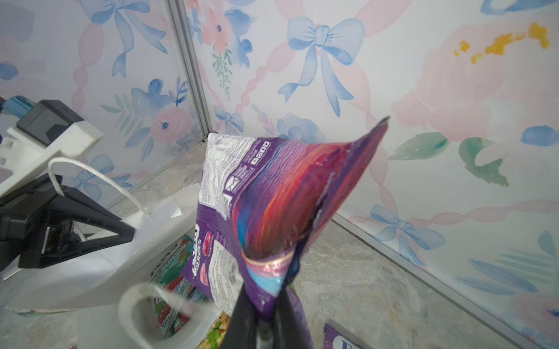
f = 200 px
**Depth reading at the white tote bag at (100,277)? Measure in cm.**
23.0 cm.

